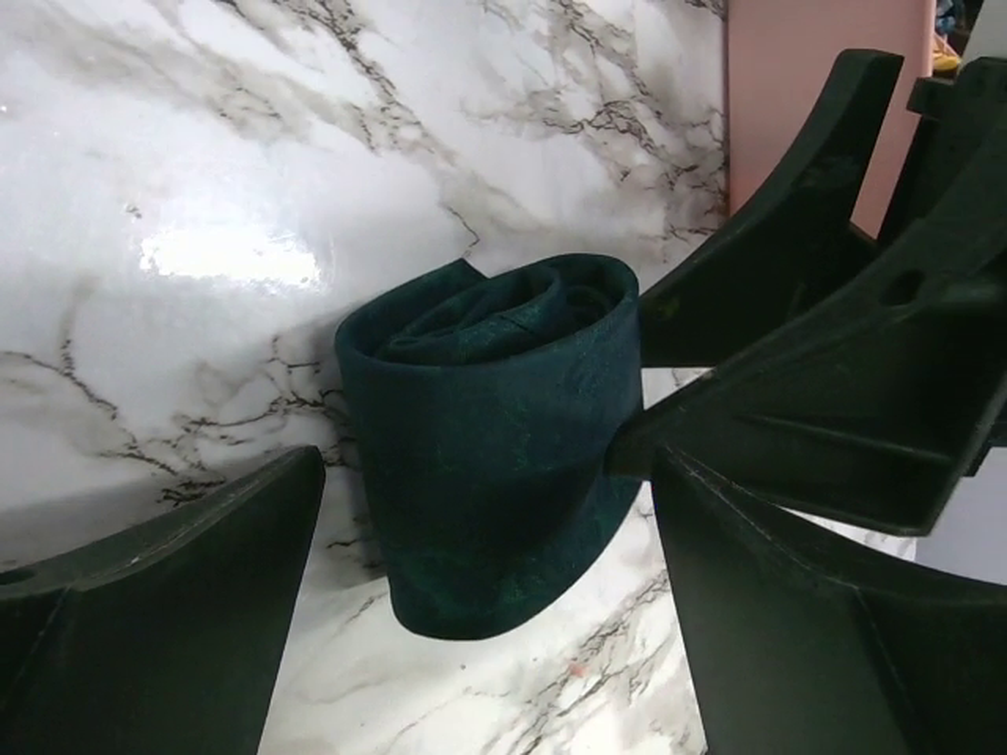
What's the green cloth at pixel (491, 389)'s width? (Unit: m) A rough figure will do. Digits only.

0.06

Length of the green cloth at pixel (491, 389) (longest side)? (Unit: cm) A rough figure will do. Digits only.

10

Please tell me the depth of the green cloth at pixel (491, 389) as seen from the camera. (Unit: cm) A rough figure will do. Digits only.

13

